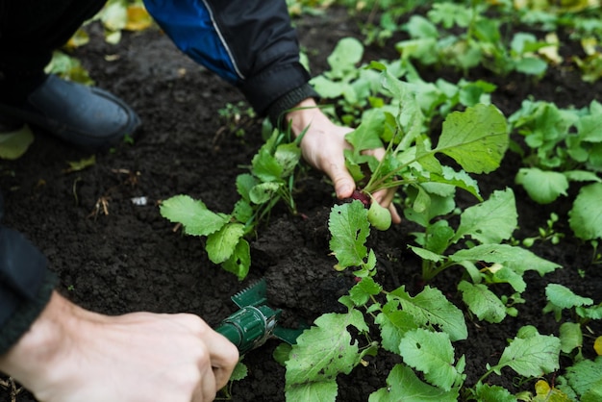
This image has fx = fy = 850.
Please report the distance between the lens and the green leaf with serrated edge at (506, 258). 40.7 inches.
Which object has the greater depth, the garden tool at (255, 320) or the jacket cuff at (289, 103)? The jacket cuff.
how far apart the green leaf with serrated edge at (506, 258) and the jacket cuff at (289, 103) 15.2 inches.
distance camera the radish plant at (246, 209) 44.9 inches.
